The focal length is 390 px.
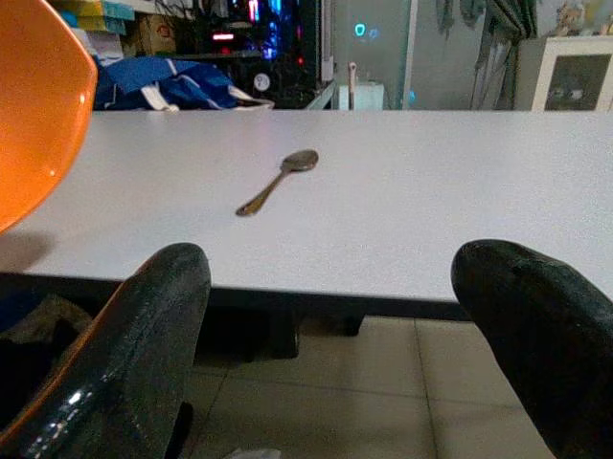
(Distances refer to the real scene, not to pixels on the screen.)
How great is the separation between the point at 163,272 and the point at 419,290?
199 millimetres

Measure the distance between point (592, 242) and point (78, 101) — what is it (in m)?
0.392

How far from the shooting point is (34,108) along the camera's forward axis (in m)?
0.273

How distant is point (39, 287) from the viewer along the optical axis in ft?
0.905

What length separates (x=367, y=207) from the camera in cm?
37.4

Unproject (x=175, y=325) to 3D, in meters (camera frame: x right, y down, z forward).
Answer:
(-0.026, 0.020, 0.077)

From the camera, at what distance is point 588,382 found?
0.203 ft

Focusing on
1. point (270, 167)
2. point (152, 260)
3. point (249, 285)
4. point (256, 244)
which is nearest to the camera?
point (152, 260)

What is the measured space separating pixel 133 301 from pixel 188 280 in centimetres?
1.7

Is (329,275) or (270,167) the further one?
(270,167)

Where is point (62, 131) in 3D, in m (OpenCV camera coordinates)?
(-0.170, -0.066, 0.273)

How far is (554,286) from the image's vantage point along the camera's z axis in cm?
7.1

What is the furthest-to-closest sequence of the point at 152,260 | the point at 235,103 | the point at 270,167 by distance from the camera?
the point at 235,103, the point at 270,167, the point at 152,260

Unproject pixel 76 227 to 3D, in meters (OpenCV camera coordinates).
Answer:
(-0.204, 0.001, 0.346)

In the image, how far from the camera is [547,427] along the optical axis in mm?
72

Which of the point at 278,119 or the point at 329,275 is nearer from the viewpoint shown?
the point at 329,275

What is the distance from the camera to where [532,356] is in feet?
0.248

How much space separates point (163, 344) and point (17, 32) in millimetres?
289

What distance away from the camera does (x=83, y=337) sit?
2.53 inches

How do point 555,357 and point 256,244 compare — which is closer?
point 555,357

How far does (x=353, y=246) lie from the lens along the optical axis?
0.305m

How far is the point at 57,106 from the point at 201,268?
9.78 inches
